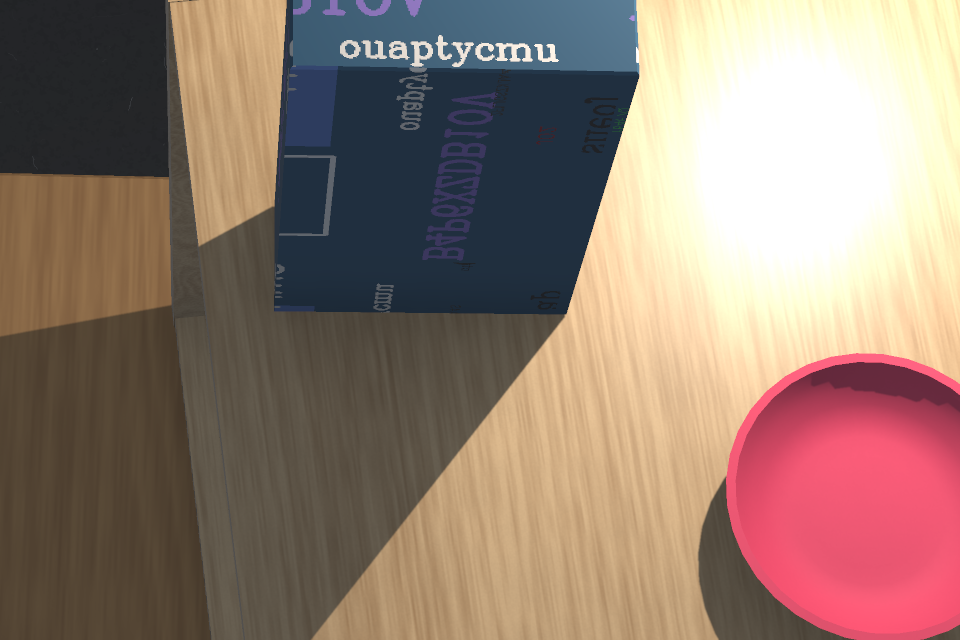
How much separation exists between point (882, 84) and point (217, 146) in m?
0.223

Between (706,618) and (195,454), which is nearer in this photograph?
(706,618)

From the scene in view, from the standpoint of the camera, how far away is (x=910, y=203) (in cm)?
100.3

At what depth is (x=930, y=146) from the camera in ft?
3.318

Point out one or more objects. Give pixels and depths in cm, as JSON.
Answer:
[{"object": "bowl", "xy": [854, 496], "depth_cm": 95.9}]

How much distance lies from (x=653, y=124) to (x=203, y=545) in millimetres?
326

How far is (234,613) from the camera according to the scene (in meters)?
1.226

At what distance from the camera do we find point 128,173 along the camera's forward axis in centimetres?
204.4

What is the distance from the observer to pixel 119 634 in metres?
1.229

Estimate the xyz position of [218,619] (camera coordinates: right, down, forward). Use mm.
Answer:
(-105, 121, 1225)

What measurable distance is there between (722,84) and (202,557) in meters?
0.341

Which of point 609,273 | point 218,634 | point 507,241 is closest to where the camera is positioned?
point 507,241

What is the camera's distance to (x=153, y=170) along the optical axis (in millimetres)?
2047

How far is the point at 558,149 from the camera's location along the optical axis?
85.9cm

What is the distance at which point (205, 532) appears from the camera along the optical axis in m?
1.238

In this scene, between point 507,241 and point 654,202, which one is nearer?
point 507,241

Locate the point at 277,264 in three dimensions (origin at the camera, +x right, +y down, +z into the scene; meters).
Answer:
(-0.062, -0.017, 0.933)

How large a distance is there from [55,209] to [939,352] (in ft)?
1.498
